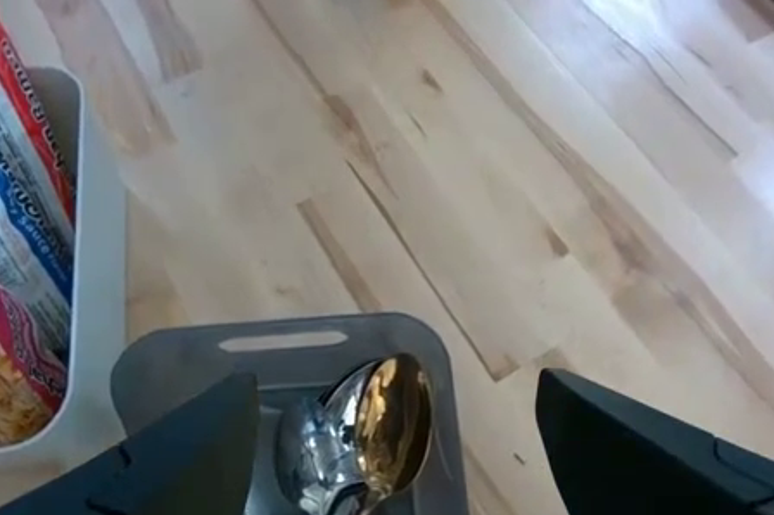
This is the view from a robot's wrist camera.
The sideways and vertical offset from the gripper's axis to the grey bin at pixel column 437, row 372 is 25 millimetres to the right and 59 millimetres down.
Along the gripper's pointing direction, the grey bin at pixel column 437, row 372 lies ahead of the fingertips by 125 millimetres.
